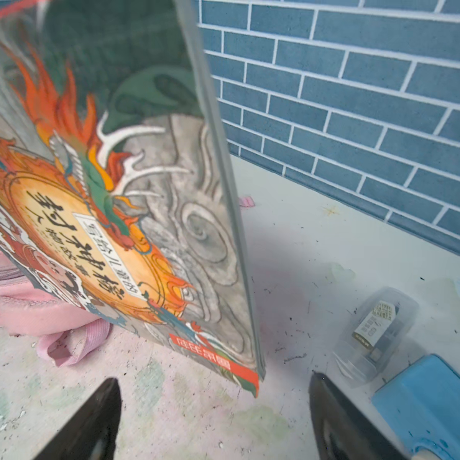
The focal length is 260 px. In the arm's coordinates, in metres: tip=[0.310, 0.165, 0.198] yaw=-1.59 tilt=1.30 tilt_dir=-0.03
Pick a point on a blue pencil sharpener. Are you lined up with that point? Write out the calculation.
Blue pencil sharpener: pixel (446, 411)
Spot straight below the gripper: below the image
Gap right in the image: about 0.193 m
Gap up in the image: about 0.030 m
Image right, in the arm's axes = (cos(yaw), sin(yaw)) = (cos(-1.59), sin(-1.59)) = (-0.019, -1.000)
Image up, in the arm's axes = (-sin(yaw), cos(yaw)) = (1.000, -0.019)
Move = gap right * image right + gap up * image up = 0.193 * (-0.019, -1.000) + 0.030 * (1.000, -0.019) = (0.026, -0.194) m
Target = tip + move = (0.310, 0.165) + (0.026, -0.194) = (0.336, -0.029) m
Length of the move = sqrt(0.026^2 + (-0.194)^2) = 0.196 m
Lined up (within 0.02 m)? 0.196 >= 0.02, so no
